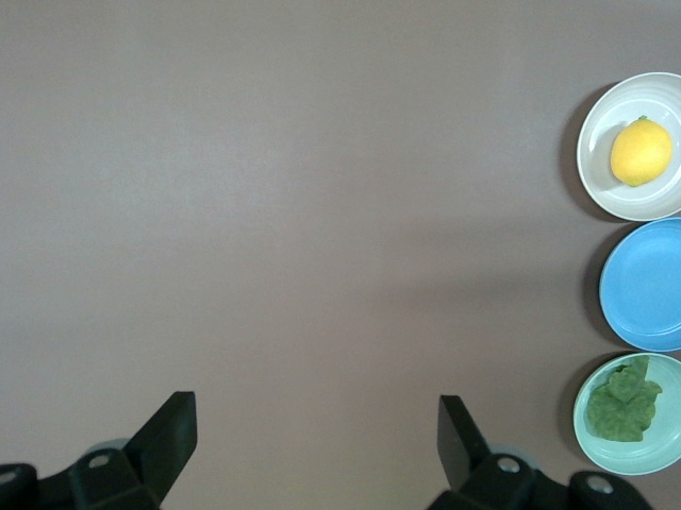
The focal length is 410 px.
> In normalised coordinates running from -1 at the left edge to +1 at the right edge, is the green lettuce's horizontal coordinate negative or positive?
Positive
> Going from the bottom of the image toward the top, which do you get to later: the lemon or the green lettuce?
The lemon
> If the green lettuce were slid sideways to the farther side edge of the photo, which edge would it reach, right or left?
Left
